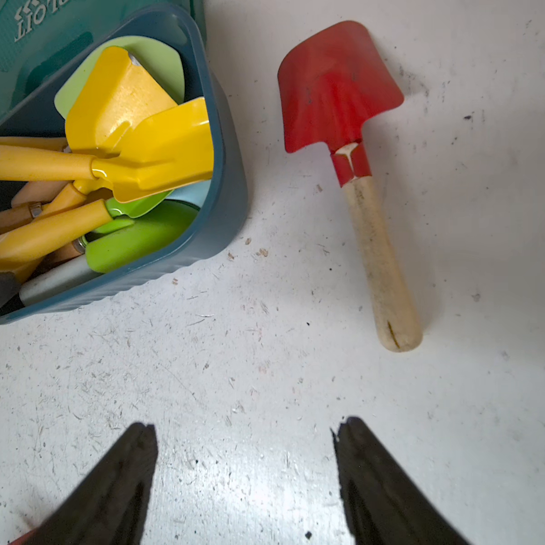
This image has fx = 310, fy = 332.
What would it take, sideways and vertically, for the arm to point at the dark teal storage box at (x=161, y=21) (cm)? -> Needs 5.5 cm to the left and 13.4 cm up to point at the dark teal storage box at (x=161, y=21).
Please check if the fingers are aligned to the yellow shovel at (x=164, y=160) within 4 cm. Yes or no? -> No
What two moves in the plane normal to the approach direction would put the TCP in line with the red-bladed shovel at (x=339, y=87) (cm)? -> The move is 5.8 cm to the right and 9.5 cm up.
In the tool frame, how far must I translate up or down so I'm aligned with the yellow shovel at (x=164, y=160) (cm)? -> The TCP, moving up or down in gripper coordinates to center on the yellow shovel at (x=164, y=160), needs to go 5.3 cm up.
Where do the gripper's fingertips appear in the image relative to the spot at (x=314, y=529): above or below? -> In the image, the gripper's fingertips are above the spot at (x=314, y=529).
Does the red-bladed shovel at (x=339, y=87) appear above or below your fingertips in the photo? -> In the photo, the red-bladed shovel at (x=339, y=87) is above the fingertips.
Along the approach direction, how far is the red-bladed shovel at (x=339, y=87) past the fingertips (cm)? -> That'd be 14.6 cm.
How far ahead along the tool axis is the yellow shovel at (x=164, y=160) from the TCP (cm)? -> Approximately 16.8 cm.
